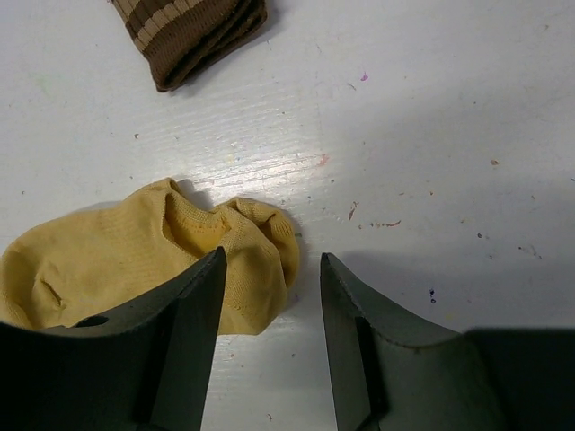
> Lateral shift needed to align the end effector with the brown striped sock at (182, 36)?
left by 4.4 cm
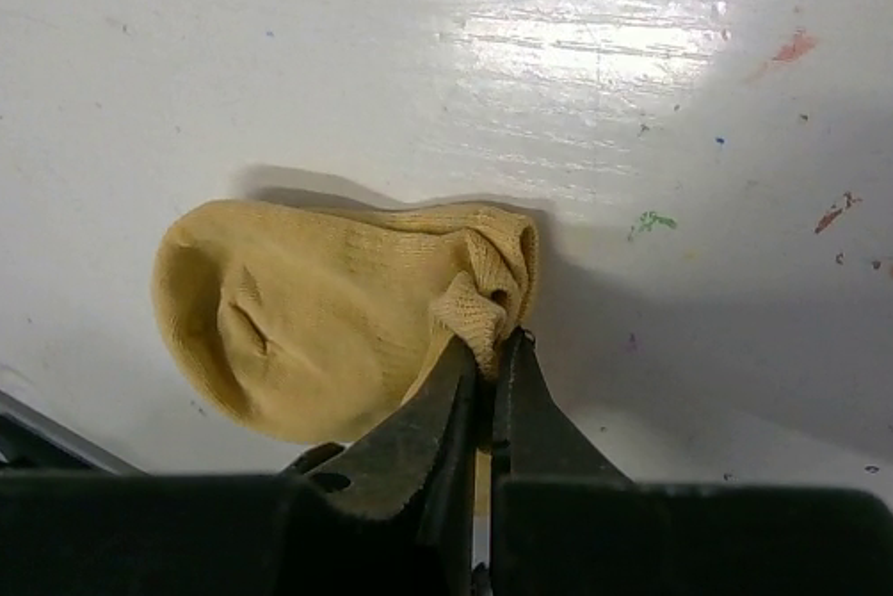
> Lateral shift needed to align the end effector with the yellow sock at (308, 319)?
left by 5.0 cm
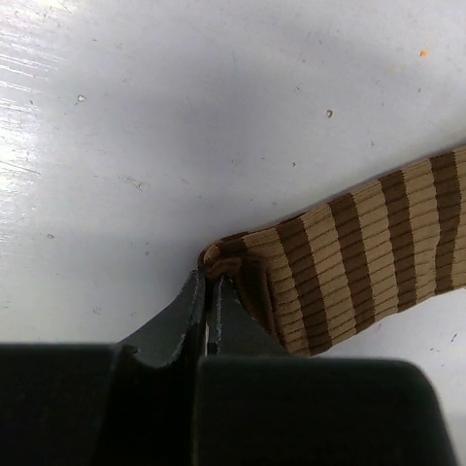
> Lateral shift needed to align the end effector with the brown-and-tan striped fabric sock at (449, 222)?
right by 10.8 cm
